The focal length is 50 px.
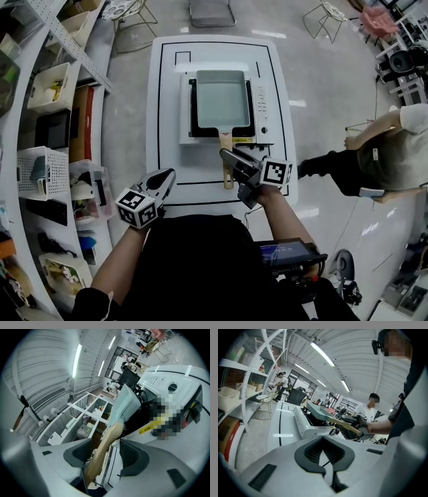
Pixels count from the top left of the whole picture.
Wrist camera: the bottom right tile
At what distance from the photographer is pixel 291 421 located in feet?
0.942

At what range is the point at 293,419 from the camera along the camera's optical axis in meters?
0.311

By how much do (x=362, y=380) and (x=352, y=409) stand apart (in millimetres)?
2549

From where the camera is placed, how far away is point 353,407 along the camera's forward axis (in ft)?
12.793

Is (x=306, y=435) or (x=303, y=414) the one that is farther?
(x=303, y=414)

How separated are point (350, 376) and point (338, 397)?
9.157ft

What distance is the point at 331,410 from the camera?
4000mm

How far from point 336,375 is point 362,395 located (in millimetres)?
2416

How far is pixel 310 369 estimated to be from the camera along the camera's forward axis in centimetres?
299.7

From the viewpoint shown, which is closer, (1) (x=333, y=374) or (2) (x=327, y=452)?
(2) (x=327, y=452)

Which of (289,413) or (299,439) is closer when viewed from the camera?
(299,439)

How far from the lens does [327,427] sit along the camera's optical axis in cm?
28.0

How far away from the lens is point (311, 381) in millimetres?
4630

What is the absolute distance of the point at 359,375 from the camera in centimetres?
162.6

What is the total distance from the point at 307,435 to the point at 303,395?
1.505m

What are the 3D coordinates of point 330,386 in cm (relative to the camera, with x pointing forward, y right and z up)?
(457.7, 85.2, 267.8)

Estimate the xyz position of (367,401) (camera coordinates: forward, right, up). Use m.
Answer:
(3.175, 3.631, 0.970)

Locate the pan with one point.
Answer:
[318, 411]
